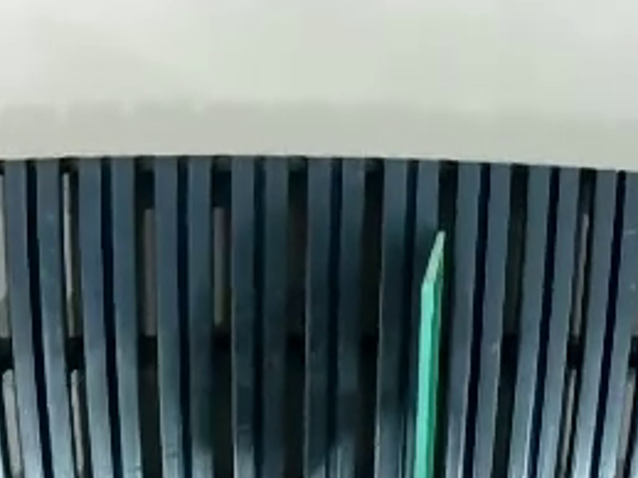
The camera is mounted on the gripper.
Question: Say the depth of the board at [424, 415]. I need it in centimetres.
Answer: 18.5 centimeters

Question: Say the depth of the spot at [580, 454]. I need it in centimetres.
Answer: 19.7 centimeters

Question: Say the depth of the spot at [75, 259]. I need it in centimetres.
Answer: 18.6 centimeters

